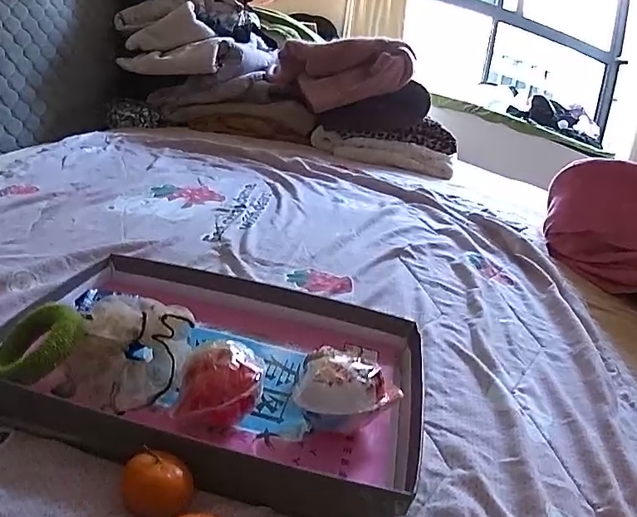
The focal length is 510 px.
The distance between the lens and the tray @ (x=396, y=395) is 331 millimeters.
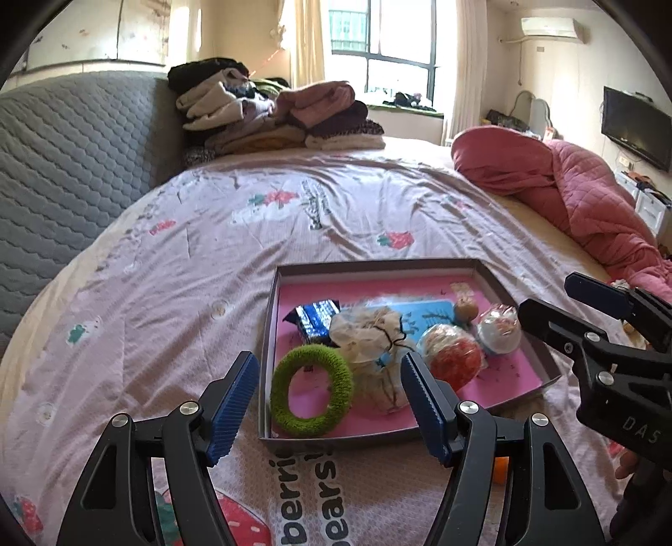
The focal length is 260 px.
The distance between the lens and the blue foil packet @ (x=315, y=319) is 263 millimeters.
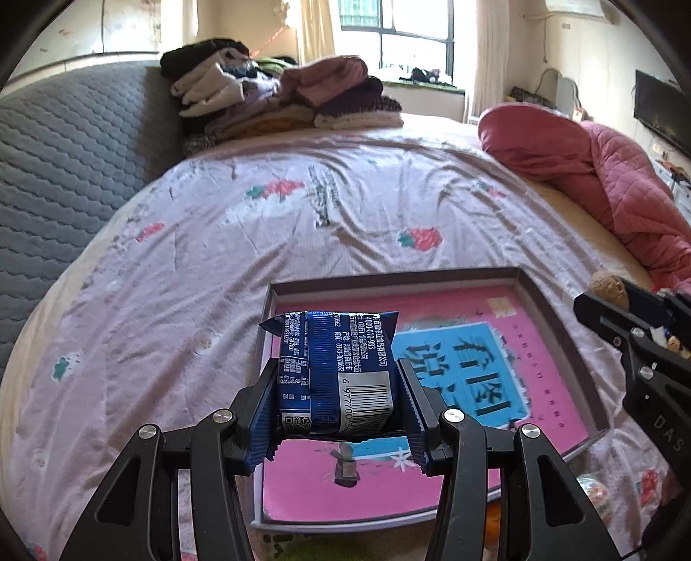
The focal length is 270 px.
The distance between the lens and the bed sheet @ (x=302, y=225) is 391 millimeters.
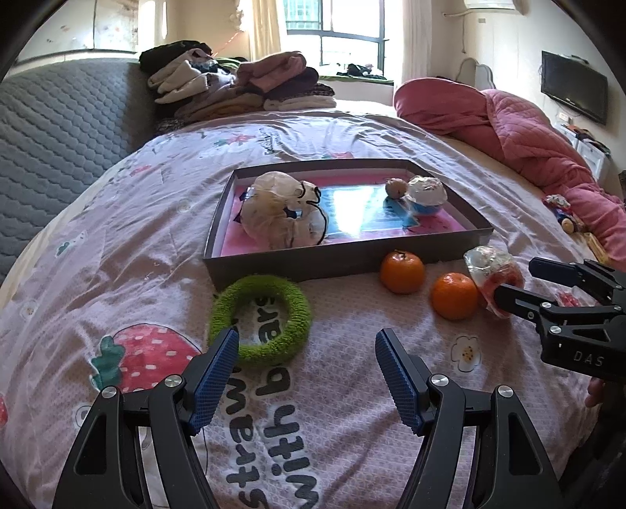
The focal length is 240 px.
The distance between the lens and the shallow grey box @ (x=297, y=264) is 198 millimeters.
